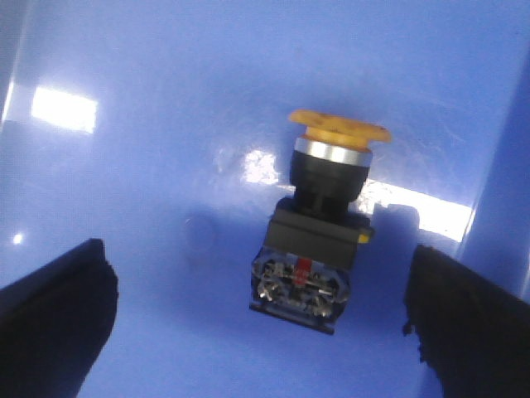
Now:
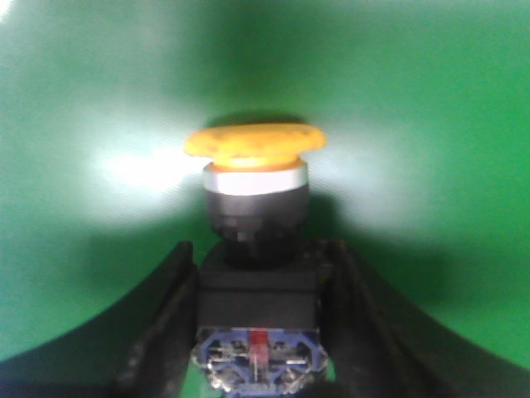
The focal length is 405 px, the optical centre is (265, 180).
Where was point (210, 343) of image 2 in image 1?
moved
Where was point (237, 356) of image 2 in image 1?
moved
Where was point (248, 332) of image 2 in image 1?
moved
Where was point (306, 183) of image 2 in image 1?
moved
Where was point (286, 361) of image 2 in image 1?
moved
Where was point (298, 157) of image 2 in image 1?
moved
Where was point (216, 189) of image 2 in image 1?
moved
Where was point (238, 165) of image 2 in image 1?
moved
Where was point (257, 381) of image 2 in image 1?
moved
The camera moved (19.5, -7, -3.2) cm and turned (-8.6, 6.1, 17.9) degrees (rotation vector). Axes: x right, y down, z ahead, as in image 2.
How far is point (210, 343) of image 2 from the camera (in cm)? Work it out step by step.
Match in image 1: it moved, so can't triangulate
Estimated depth ≈ 10.9 cm
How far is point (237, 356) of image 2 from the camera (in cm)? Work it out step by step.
Match in image 1: it moved, so can't triangulate
Estimated depth ≈ 11.0 cm
